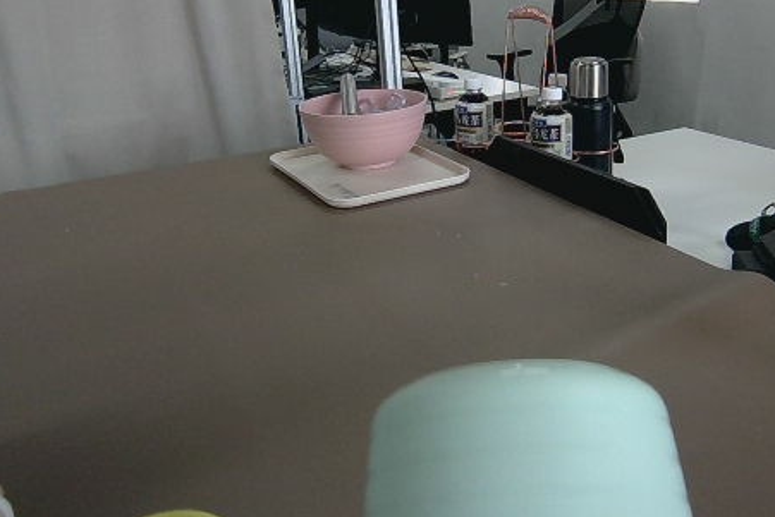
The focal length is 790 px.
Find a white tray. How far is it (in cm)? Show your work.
Position in the image: (421, 172)
Opposite edges: (291, 176), (466, 176)
Size in pixels = 466 − 291 = 175 px
Actual size ≈ 25.8 cm
Distance = focal length × actual size / size in pixels = 790 × 25.8 / 175 = 116.5 cm
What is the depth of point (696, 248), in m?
1.099
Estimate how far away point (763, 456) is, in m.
0.523
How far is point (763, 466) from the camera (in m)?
0.512
